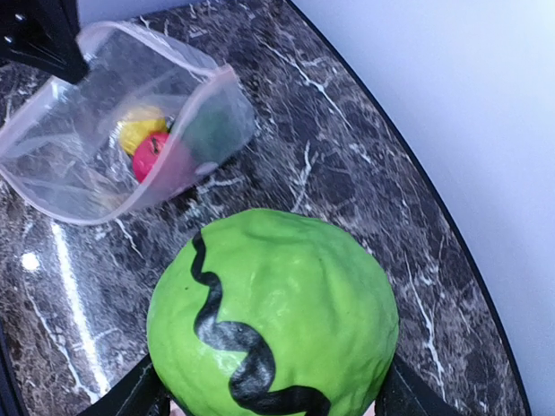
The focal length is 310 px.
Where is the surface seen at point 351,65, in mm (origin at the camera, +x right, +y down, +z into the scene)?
(157, -303, 593)

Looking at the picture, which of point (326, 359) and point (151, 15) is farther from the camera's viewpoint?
point (151, 15)

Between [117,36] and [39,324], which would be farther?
[39,324]

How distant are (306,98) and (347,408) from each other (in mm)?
514

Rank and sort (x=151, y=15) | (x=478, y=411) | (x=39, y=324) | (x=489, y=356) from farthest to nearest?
(x=151, y=15) → (x=489, y=356) → (x=478, y=411) → (x=39, y=324)

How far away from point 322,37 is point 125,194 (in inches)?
20.79

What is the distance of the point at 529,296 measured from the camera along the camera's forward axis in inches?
14.61

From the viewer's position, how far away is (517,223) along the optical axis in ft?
1.220

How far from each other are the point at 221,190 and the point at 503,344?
0.545 m

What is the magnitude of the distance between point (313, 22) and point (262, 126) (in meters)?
0.371

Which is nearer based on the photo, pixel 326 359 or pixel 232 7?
pixel 326 359

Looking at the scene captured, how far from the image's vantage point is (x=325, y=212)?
435mm

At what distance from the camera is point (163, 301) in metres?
0.072

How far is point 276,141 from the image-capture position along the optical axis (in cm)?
46.8

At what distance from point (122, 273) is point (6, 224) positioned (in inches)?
8.50

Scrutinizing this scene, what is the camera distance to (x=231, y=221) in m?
0.088

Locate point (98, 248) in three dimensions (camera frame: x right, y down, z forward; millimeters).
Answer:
(-235, 53, 354)

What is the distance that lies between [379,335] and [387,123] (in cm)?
55.0

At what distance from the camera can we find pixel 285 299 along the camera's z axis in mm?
63

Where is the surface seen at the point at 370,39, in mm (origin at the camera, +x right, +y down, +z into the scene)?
(182, -326, 518)

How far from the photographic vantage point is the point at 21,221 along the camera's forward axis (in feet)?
1.122

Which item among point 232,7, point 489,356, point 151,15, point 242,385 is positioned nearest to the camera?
point 242,385

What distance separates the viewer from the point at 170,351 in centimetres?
6.3
